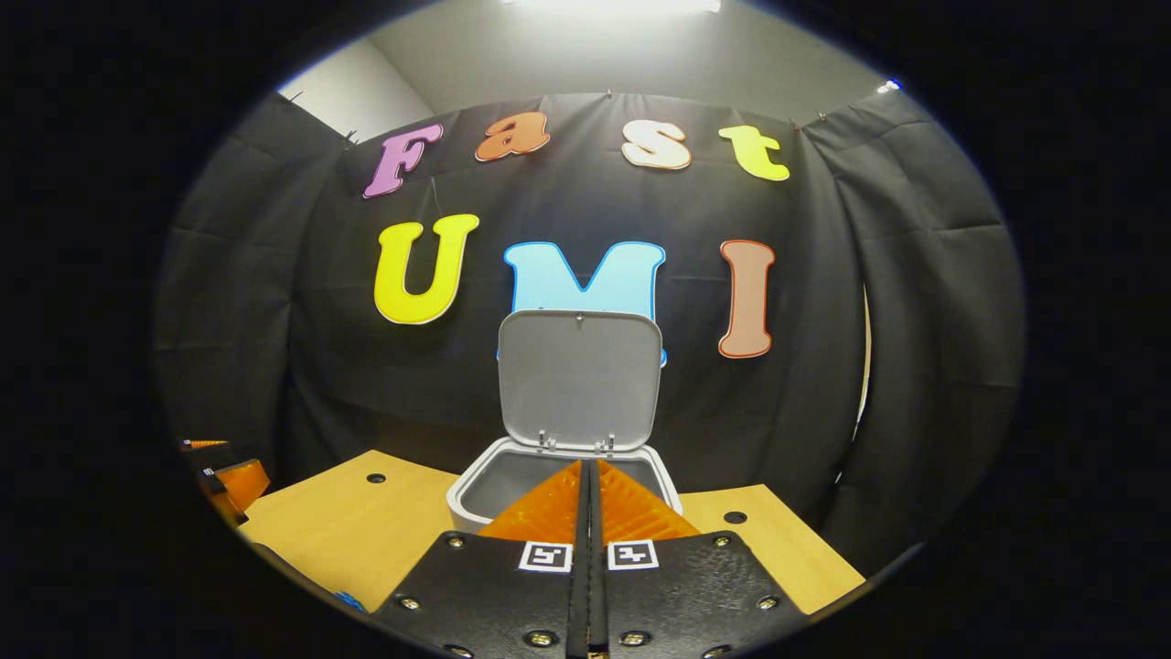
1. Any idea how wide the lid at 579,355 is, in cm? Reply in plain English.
To fit around the lid at 579,355, the fingers should spread 19.5 cm.
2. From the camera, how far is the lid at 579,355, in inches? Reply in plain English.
In this image, the depth of the lid at 579,355 is roughly 13.2 in.
